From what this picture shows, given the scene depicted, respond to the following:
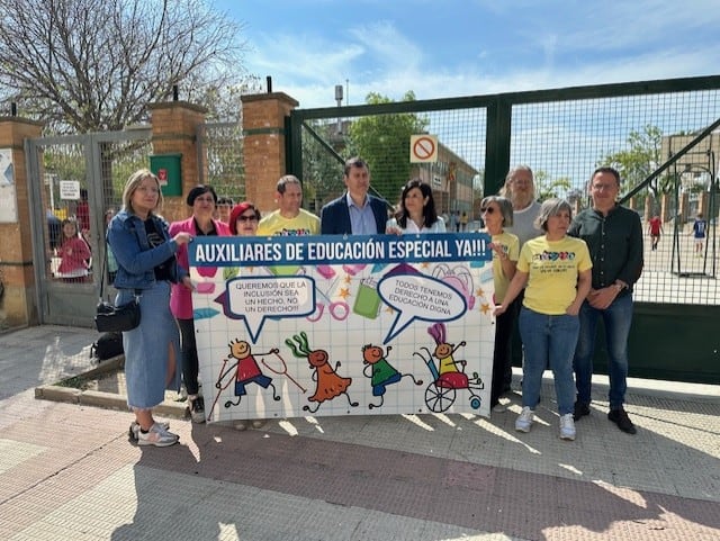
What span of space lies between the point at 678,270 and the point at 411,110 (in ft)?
9.47

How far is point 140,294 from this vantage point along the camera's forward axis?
355 cm

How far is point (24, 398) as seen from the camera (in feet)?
15.8

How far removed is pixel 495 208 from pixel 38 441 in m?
3.91

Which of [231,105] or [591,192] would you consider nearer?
[591,192]

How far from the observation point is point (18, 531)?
275cm

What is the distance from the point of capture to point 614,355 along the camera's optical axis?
389cm

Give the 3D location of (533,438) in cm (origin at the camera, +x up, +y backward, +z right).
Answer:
(-125, -378, 129)

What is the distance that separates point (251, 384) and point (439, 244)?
1.77m

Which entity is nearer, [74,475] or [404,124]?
[74,475]

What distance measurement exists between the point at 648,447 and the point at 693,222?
86.8 inches

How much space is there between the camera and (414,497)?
9.89ft

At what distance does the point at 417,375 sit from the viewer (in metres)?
3.89

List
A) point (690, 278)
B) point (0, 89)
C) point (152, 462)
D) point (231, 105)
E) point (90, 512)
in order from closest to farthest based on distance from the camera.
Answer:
1. point (90, 512)
2. point (152, 462)
3. point (690, 278)
4. point (0, 89)
5. point (231, 105)

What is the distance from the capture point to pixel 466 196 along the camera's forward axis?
4.83 metres

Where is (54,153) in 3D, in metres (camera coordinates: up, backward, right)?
(1.72, -7.45, -4.49)

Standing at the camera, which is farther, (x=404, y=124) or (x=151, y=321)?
(x=404, y=124)

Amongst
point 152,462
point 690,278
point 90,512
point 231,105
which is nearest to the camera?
point 90,512

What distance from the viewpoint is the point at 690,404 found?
4418 mm

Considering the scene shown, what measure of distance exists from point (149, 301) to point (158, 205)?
708 mm

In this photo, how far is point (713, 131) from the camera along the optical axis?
436cm

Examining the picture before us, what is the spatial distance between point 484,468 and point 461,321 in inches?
41.3

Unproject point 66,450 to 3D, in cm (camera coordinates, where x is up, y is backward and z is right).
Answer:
(-131, -370, -214)
